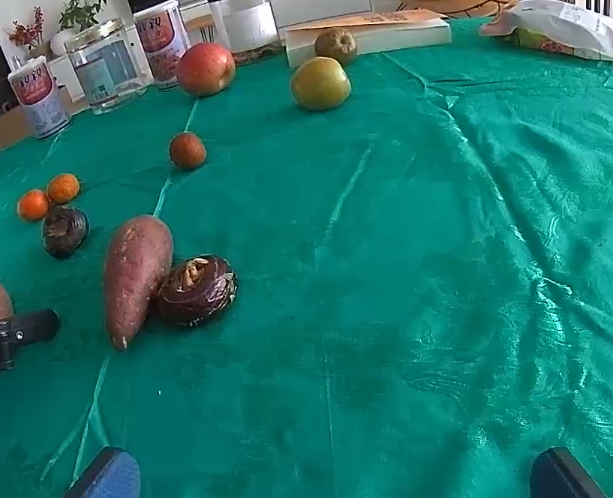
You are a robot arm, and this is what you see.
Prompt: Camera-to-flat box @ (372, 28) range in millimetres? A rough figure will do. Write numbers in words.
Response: Five hundred thirty-two millimetres.

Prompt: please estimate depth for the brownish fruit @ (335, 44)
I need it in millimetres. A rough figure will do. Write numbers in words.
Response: Four hundred ninety-five millimetres.

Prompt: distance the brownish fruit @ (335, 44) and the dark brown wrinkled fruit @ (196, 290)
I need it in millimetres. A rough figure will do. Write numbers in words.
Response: Three hundred seventy-eight millimetres.

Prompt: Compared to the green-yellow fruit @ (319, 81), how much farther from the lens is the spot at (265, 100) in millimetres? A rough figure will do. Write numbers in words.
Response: Eighty-one millimetres.

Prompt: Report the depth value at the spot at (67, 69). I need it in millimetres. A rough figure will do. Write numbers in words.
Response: Two thousand six hundred forty-five millimetres.

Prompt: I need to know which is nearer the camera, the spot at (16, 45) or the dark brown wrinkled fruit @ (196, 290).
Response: The dark brown wrinkled fruit @ (196, 290).

